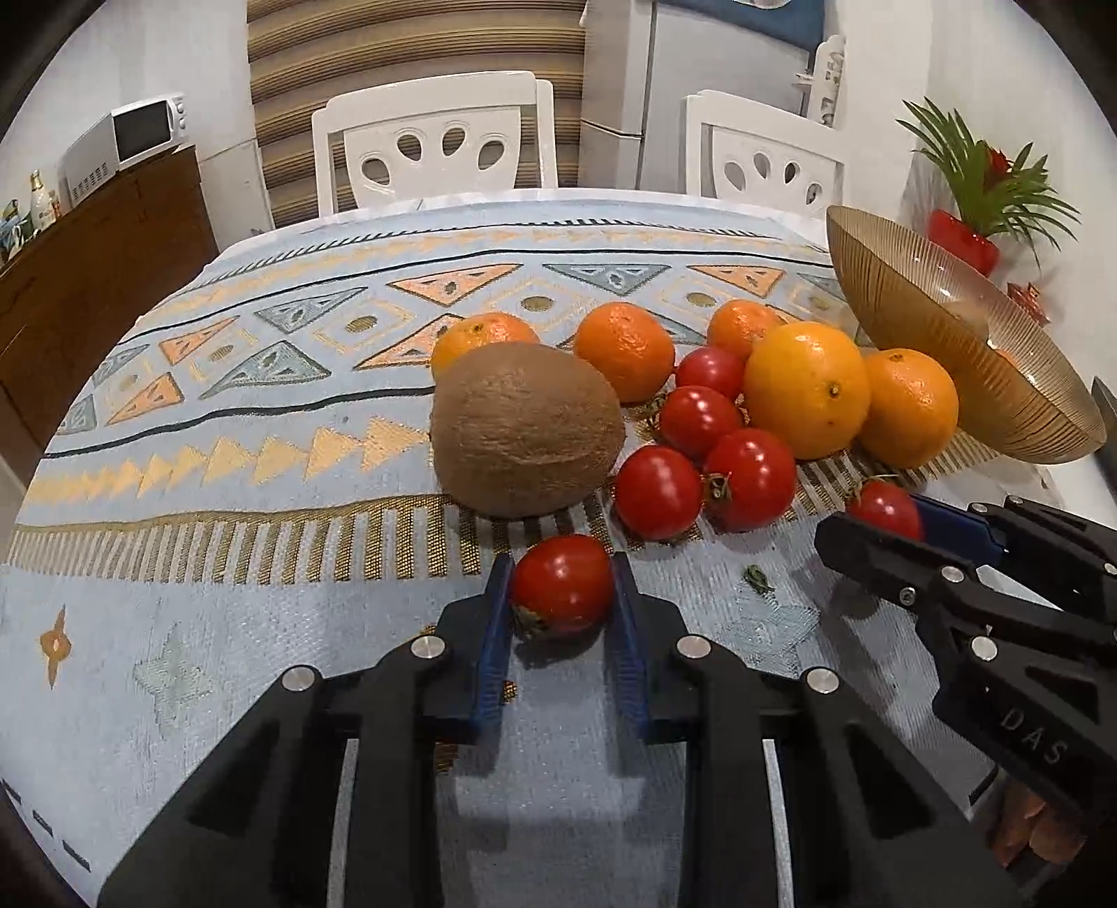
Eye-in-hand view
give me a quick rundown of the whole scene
A round-edged table with a light blue patterned cloth holds a brown kiwi, several orange citrus fruits, small red tomatoes and a tilted amber bowl. Two black grippers reach in from the bottom and right. Behind the table are white chairs, a striped blind, a fridge, a microwave on a brown cabinet and a potted plant.

narrower than 1.1 cm, the small tomato at <563, 584>? Return JSON.
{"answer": false}

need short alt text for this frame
Two black grippers hold small tomatoes over a patterned tablecloth, with a kiwi, oranges and more tomatoes nearby.

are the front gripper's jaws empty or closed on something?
They're closed on a small red tomato.

